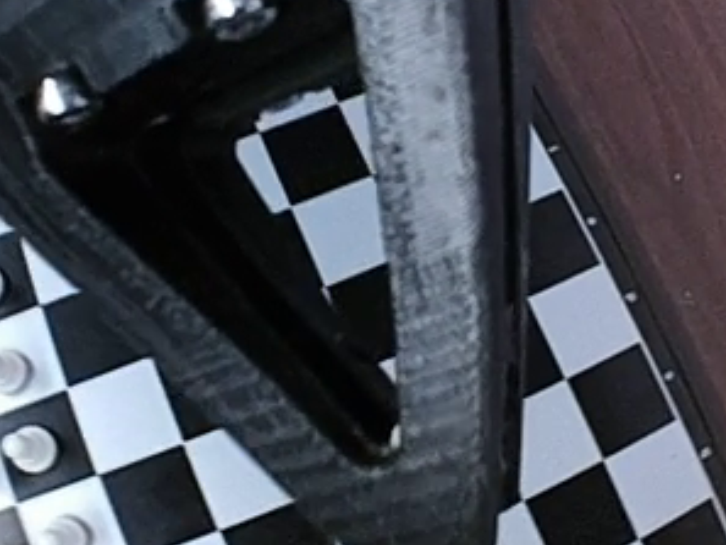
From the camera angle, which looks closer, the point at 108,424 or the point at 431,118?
the point at 431,118

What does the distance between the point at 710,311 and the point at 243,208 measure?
0.827 ft

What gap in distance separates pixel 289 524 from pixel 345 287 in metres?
0.083

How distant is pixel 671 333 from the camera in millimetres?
288

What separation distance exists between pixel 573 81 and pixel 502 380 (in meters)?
0.274

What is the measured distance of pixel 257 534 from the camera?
26.4 cm

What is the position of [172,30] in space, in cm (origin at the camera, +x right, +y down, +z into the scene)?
(-1.7, -2.1, 7.1)

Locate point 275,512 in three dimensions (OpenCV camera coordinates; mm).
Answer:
(-29, 79, 266)

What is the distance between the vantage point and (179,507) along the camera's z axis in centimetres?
26.4

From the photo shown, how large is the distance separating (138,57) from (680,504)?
26.1cm

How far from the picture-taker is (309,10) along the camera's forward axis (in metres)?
0.077

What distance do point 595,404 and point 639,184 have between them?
3.77 inches

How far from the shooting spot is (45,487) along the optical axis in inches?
10.34

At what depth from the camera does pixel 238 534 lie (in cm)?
26.3

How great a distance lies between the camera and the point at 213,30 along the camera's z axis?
0.072 m

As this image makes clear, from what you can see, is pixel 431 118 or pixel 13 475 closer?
pixel 431 118

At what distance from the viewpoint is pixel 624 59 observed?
0.337 metres

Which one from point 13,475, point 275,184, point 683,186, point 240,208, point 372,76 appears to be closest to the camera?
point 372,76

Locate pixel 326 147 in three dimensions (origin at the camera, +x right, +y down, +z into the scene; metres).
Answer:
(-0.013, -0.045, 0.300)

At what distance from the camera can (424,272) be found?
7.6 centimetres

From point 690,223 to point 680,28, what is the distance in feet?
0.306

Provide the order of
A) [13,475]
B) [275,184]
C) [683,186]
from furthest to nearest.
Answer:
1. [683,186]
2. [275,184]
3. [13,475]

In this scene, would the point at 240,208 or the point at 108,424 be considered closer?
the point at 240,208
